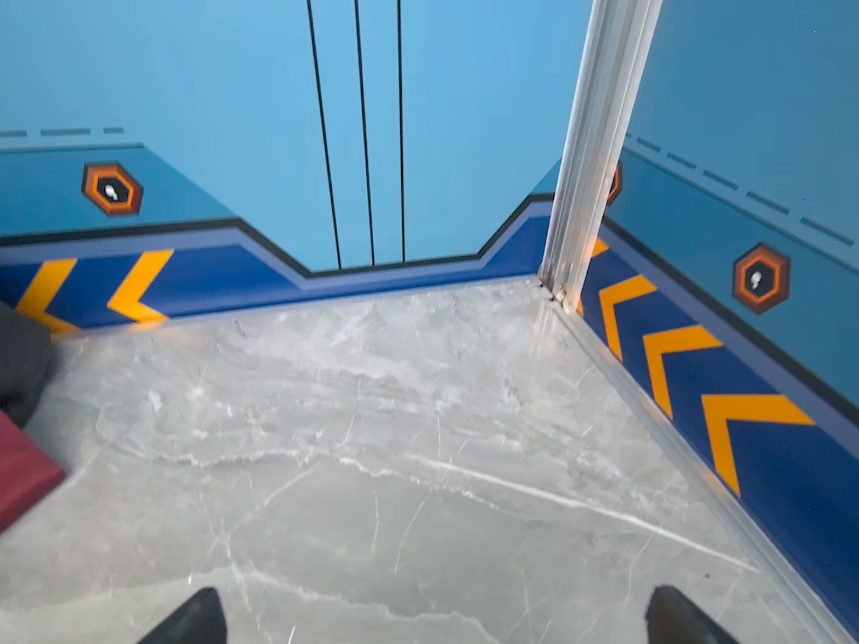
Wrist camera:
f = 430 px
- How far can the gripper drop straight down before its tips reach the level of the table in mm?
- The tool tip's height over the table is 155 millimeters.
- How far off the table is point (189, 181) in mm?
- Relative to the table, the height of point (189, 181) is 111 millimeters.
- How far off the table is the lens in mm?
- The lens's height over the table is 255 millimeters.
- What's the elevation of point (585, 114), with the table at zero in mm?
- Point (585, 114) is 158 millimeters above the table.
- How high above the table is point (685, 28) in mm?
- Measured up from the table, point (685, 28) is at 229 millimeters.
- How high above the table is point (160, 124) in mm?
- Point (160, 124) is 155 millimeters above the table.
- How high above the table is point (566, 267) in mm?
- Measured up from the table, point (566, 267) is at 0 millimeters.
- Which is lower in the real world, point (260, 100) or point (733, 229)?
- The one that's lower is point (733, 229).
